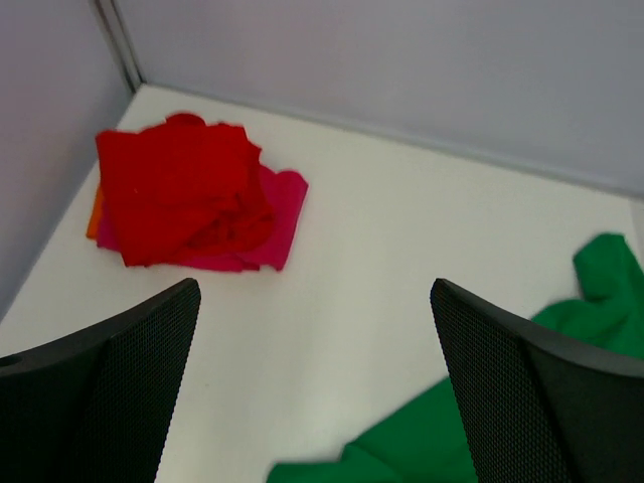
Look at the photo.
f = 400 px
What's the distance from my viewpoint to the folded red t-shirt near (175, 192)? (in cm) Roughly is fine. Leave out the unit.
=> 49
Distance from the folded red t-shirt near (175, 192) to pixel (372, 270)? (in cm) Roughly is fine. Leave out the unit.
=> 29
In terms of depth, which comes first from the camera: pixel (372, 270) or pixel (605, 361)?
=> pixel (605, 361)
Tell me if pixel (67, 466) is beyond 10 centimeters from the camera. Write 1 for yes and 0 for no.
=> 0
